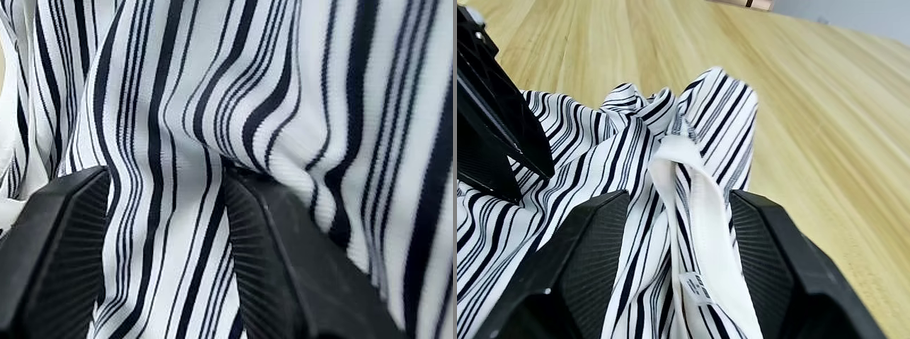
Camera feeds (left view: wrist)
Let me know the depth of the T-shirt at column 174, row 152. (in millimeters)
104
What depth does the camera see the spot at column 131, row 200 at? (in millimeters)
116
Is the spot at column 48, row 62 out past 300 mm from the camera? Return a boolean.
False
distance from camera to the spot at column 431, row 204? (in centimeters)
7.0
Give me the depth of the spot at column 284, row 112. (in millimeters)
81
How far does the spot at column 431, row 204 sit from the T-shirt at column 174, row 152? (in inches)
2.5
